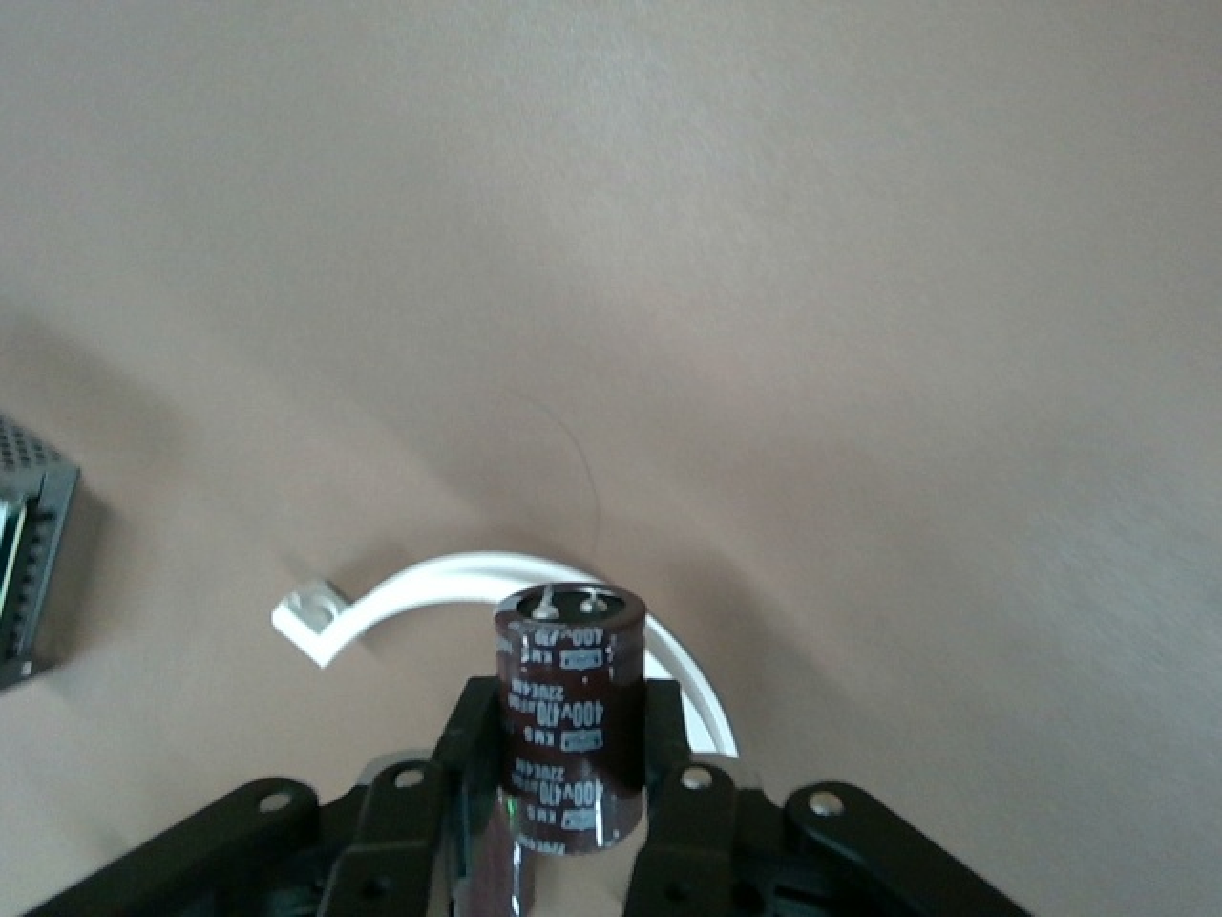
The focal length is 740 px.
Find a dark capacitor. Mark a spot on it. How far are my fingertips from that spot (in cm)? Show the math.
Where the fingertips would meet: at (570, 746), depth ~ 16.4 cm
Dark capacitor: at (566, 717), depth ~ 14.0 cm
Forward = object depth - fingertip depth = 14.0 - 16.4 = -2.4 cm
Right of the fingertips ~ 0.1 cm
Down from the fingertips ~ -1.5 cm
Straight-line distance = sqrt(forward**2 + right**2 + down**2) = sqrt((-2.4)**2 + 0.1**2 + (-1.5)**2) = 2.8 cm
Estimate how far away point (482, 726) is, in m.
0.140
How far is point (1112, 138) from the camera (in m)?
0.186
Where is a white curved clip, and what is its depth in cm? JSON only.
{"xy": [430, 597], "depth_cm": 23.8}
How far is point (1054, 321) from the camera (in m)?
0.197
